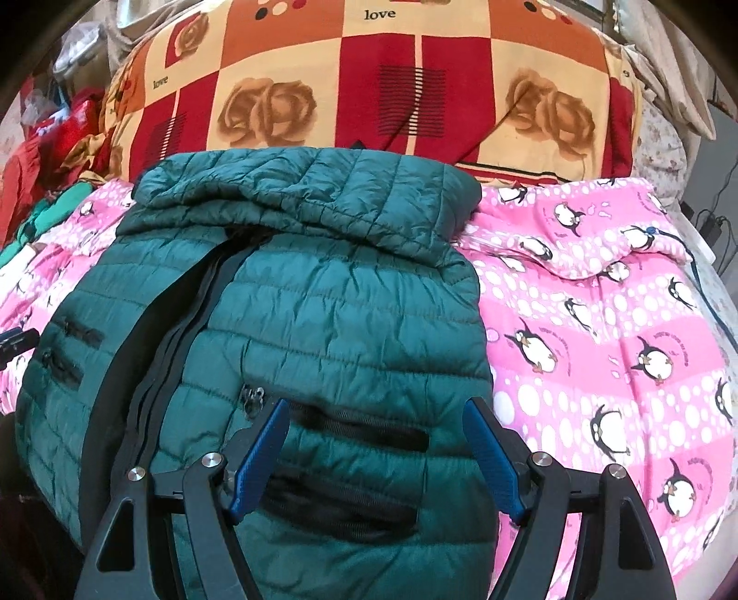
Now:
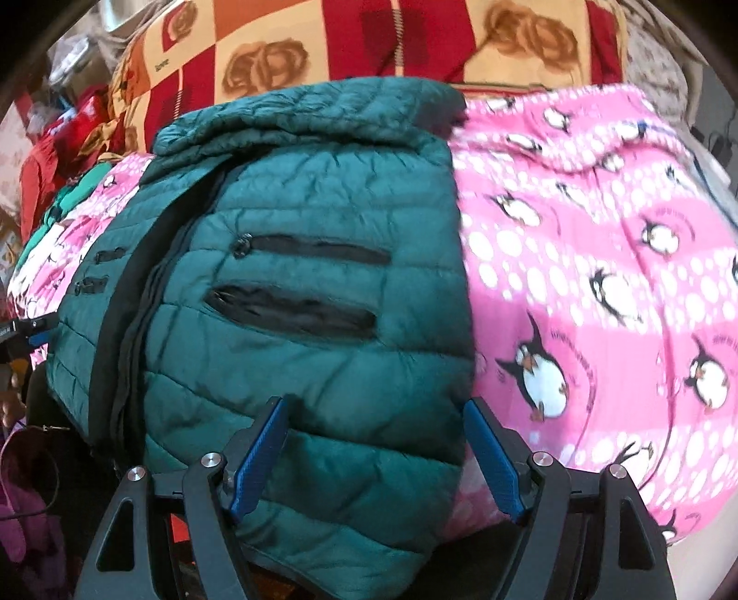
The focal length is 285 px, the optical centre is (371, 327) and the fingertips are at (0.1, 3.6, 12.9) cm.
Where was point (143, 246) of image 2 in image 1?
[123, 354]
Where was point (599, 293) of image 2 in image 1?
[597, 433]
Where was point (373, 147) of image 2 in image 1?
[392, 260]
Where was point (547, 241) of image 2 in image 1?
[560, 390]
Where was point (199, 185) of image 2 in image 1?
[187, 277]
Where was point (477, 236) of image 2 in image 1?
[501, 397]
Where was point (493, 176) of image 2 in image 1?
[509, 298]
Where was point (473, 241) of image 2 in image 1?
[498, 403]
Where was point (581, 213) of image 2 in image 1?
[586, 337]
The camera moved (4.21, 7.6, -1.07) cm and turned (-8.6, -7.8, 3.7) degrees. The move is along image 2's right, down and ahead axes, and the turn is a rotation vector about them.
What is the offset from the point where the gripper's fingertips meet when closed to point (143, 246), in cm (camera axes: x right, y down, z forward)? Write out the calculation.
In image 1: (123, 354)
Lens distortion: too large to triangulate
Estimated depth ≈ 18.0 cm
Right of the camera ≈ -19.7 cm
Down from the camera ≈ -7.0 cm
Offset = (right, down, depth) - fingertips = (-19.7, -7.0, 18.0) - (0.1, 3.6, 12.9) = (-19.8, -10.6, 5.1) cm
Between the fingers? no
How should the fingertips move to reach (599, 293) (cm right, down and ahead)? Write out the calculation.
In image 1: (597, 433)
Lens distortion: too large to triangulate
Estimated depth ≈ 16.2 cm
Right of the camera ≈ 17.0 cm
Down from the camera ≈ -2.5 cm
Offset = (right, down, depth) - fingertips = (17.0, -2.5, 16.2) - (0.1, 3.6, 12.9) = (16.9, -6.1, 3.3) cm
Between the fingers? no
